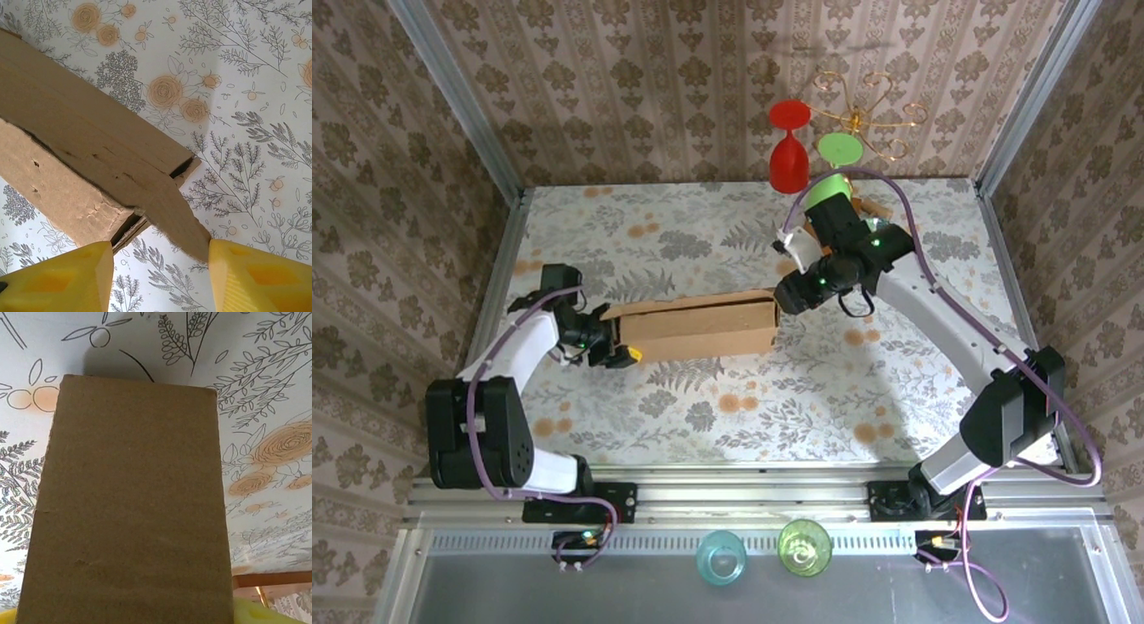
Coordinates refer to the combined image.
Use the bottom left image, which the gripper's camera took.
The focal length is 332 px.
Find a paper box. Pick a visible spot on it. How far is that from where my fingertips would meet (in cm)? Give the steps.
Where the fingertips would meet: pixel (121, 619), depth ≈ 9.4 cm
Paper box: pixel (125, 549), depth ≈ 8.3 cm
Forward = object depth - fingertip depth = 8.3 - 9.4 = -1.1 cm
Right of the fingertips ≈ 0.1 cm
Down from the fingertips ≈ -2.2 cm
Total distance = sqrt(forward^2 + right^2 + down^2) = sqrt((-1.1)^2 + 0.1^2 + (-2.2)^2) = 2.5 cm
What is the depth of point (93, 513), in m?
0.09
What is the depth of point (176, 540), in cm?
8.5
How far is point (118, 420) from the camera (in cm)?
9.7
